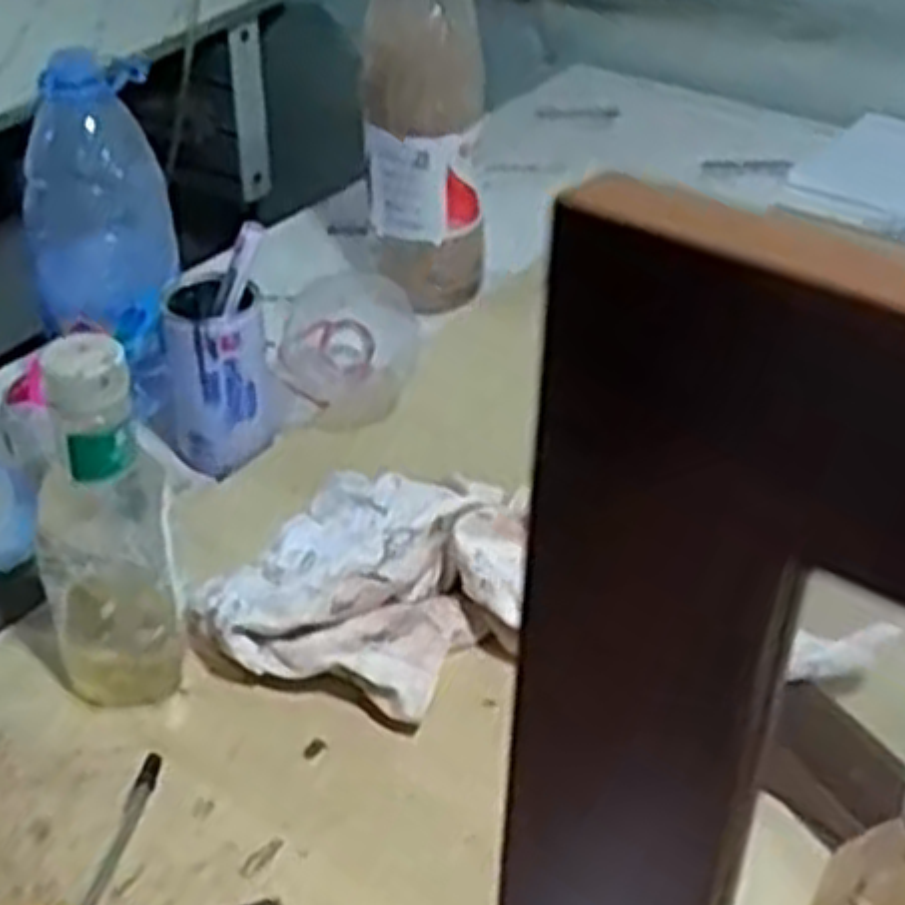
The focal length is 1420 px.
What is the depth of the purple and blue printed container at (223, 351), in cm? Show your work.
Endpoints: (255, 222), (218, 480)
Physical size ~ 16.9 cm
Apparent size = sqrt((255 - 218)**2 + (480 - 222)**2) = 261 px
Distance from the camera = focal length * physical size / apparent size = 1420 * 16.9 / 261 = 91.9 cm
